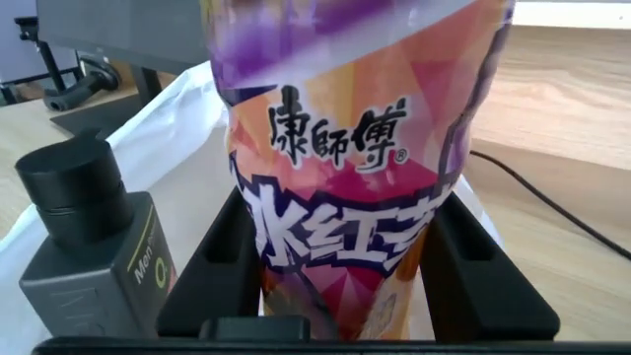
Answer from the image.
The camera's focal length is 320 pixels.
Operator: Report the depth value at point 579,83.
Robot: roughly 345 mm
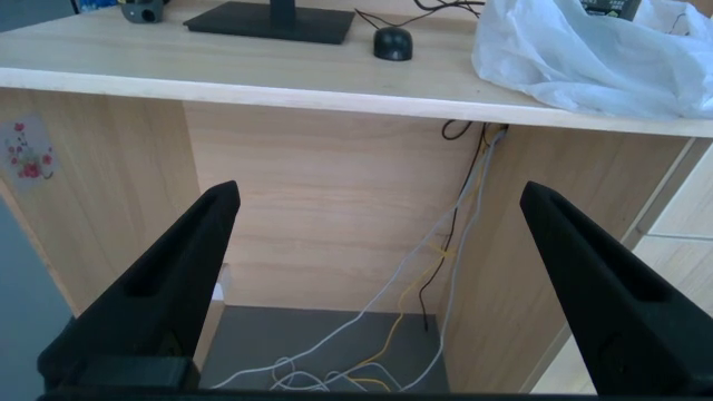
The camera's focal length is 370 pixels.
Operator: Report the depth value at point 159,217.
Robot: roughly 800 mm
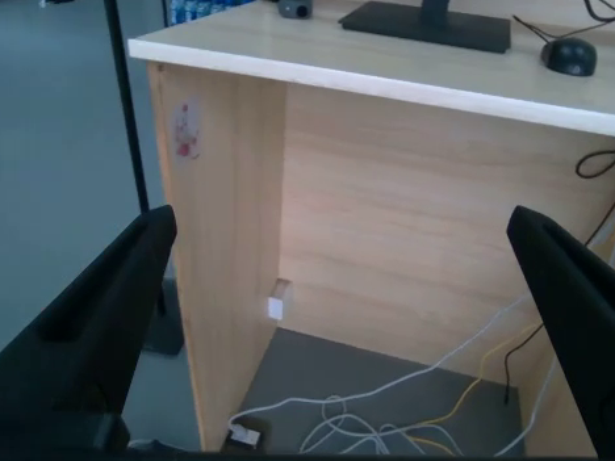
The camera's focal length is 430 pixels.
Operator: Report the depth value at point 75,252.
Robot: roughly 1678 mm
